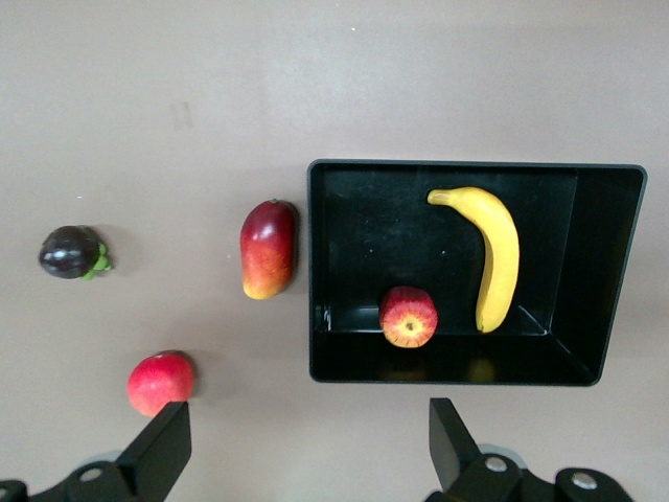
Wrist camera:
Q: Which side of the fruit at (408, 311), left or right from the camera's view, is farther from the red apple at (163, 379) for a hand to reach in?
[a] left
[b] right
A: b
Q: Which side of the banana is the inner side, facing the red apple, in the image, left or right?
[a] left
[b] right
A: a
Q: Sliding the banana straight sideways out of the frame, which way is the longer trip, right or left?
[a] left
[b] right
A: a
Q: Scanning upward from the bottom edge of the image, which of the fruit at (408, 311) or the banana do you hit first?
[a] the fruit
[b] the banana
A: a
